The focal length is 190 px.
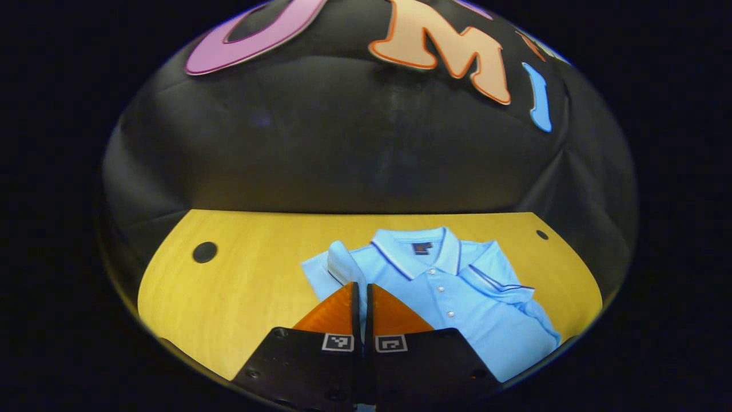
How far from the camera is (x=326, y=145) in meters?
0.261

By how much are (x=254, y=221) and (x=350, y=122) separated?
0.809ft

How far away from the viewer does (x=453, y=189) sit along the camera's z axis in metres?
0.357

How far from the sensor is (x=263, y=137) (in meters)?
0.231

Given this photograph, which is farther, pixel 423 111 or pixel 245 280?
pixel 423 111

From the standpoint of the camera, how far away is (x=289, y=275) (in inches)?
7.95

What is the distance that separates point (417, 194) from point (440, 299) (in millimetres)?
226

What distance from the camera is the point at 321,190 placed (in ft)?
1.015

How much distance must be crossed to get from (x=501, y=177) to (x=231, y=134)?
578mm

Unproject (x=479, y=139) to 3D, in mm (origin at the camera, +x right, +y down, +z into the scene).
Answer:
(227, -163, 291)

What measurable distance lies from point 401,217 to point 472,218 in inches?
7.07

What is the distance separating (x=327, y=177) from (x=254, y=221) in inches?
6.21

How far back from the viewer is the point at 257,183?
0.276 metres

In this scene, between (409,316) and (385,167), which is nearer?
(409,316)

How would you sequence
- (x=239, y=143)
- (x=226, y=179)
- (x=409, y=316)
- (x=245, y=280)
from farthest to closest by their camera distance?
(x=226, y=179) → (x=239, y=143) → (x=245, y=280) → (x=409, y=316)

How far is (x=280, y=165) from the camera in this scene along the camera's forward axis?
26.6cm

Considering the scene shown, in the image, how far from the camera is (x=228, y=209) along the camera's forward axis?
11.53 inches

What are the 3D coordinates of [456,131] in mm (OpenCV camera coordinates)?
(165, -164, 276)

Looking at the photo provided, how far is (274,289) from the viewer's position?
179 mm

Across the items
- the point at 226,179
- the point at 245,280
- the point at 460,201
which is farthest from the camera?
the point at 460,201

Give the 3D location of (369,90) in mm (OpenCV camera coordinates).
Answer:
(4, -201, 216)

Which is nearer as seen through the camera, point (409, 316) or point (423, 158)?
point (409, 316)

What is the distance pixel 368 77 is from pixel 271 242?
314mm
